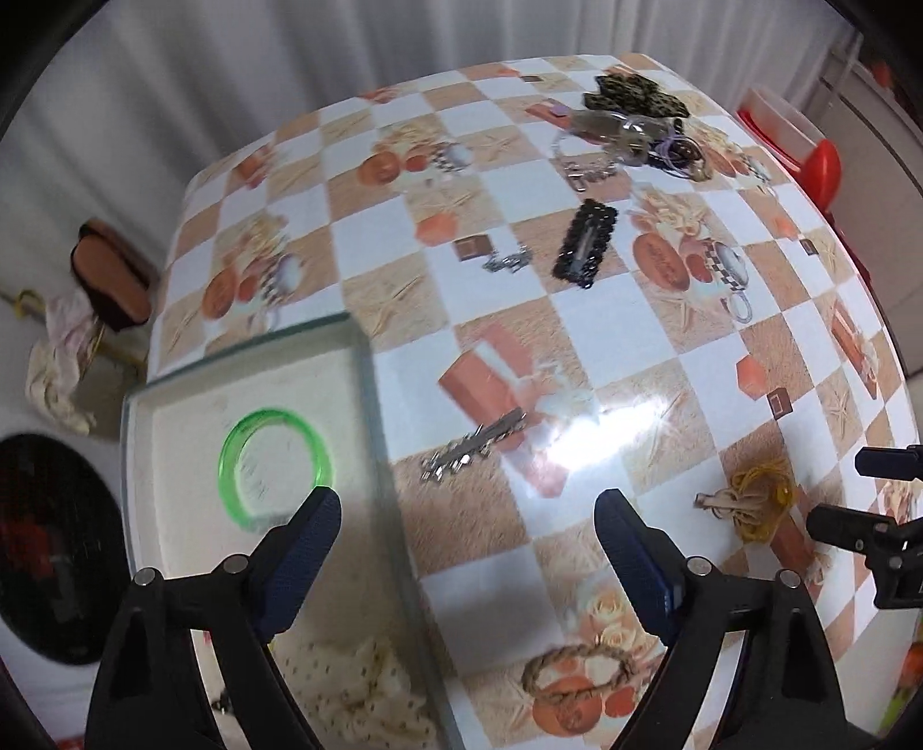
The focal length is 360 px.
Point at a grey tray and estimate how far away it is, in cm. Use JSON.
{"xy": [369, 404], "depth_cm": 20.4}
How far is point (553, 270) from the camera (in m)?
0.222
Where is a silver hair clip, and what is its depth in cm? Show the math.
Location: (473, 447)
Opposite edges: (421, 479), (526, 415)
Apparent size = sqrt((526 - 421)**2 + (479 - 415)**2) = 123 px
Physical size ~ 6.9 cm
Depth = focal length * physical size / apparent size = 360 * 6.9 / 123 = 20.2 cm
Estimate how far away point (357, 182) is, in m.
0.268
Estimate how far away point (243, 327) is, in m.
0.232
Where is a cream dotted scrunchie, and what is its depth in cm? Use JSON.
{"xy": [352, 686], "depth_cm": 11.6}
